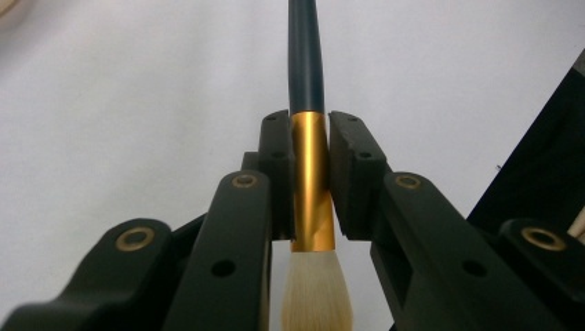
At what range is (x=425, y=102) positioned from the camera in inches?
7.86

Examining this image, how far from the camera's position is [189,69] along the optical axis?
187 mm

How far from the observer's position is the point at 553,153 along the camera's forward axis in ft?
0.89

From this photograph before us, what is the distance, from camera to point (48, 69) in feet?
0.58

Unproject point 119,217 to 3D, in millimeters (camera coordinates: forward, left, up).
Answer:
(169, 98, -29)

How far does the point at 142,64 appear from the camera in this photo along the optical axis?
184mm

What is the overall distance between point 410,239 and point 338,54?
16.1 cm

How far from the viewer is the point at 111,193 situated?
0.17 m

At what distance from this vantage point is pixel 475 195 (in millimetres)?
193

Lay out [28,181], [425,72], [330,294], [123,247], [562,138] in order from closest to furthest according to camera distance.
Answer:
1. [123,247]
2. [330,294]
3. [28,181]
4. [425,72]
5. [562,138]

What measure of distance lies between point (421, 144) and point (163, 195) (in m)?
0.16

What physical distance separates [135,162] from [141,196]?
0.068 feet

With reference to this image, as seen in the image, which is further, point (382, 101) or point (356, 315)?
point (382, 101)

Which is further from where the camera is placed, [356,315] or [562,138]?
[562,138]

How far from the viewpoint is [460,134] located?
0.20m

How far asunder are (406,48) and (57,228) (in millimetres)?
241

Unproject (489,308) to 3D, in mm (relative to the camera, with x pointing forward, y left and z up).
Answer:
(47, -31, -22)

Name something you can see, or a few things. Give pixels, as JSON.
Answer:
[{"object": "dark handle", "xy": [308, 62]}]
